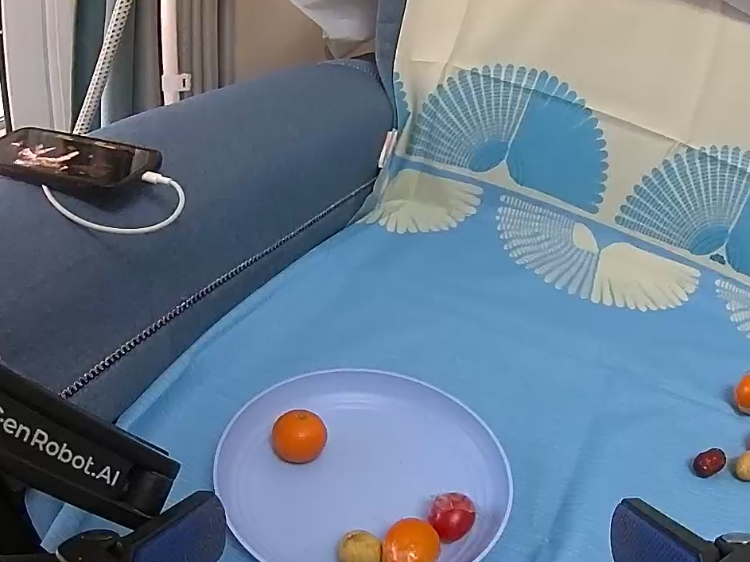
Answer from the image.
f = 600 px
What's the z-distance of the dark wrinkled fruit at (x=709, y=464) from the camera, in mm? Approx. 440 millimetres
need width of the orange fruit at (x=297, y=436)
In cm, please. Approx. 3.9 centimetres
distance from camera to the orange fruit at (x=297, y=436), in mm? Approx. 397 millimetres
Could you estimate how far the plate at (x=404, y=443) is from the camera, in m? Approx. 0.431 metres
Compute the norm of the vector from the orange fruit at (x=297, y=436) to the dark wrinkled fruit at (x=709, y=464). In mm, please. Approx. 323 millimetres
